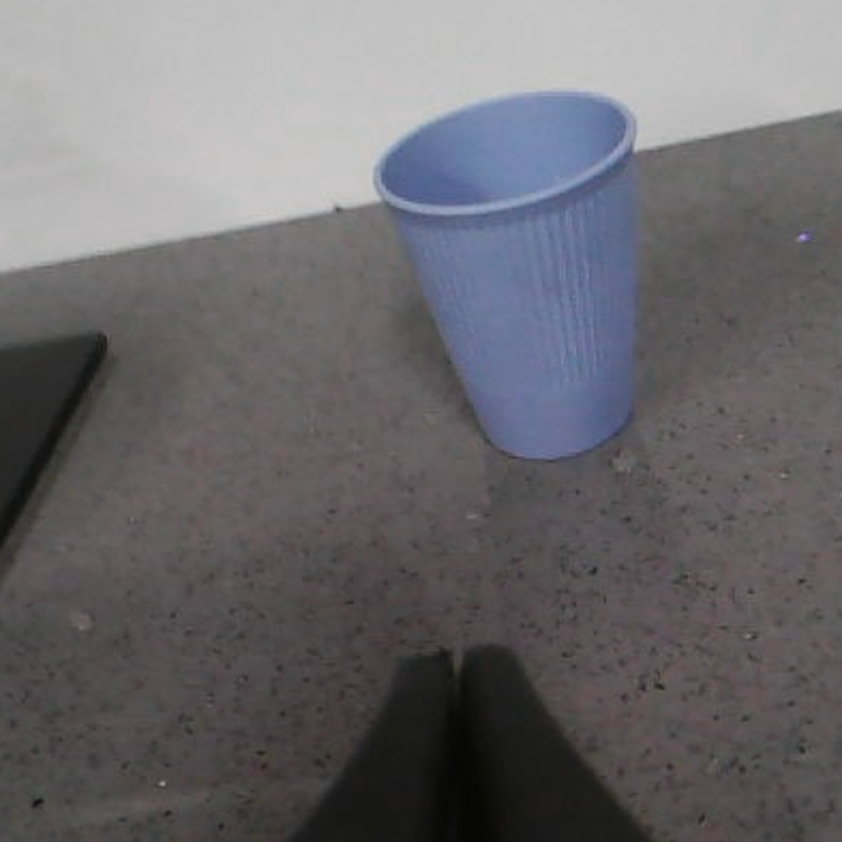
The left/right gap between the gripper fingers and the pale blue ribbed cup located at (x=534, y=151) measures 2.6 cm to the right.
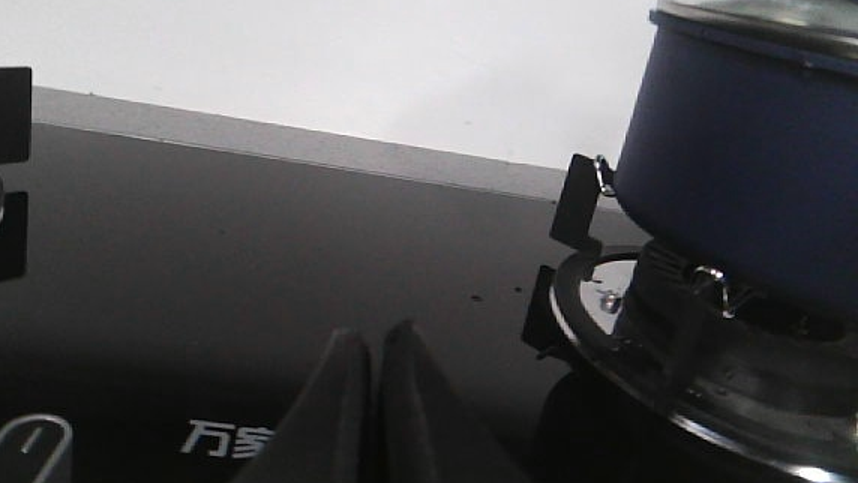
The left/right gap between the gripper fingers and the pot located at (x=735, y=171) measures 13.2 cm to the right.
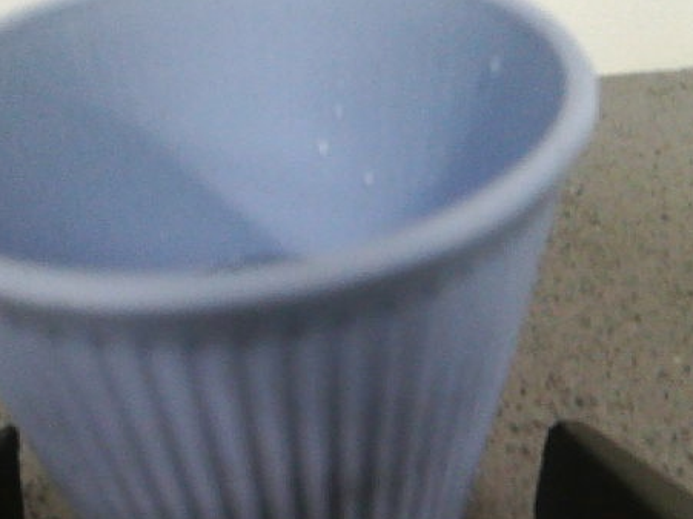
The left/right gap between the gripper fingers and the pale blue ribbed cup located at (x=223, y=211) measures 1.1 cm to the left.
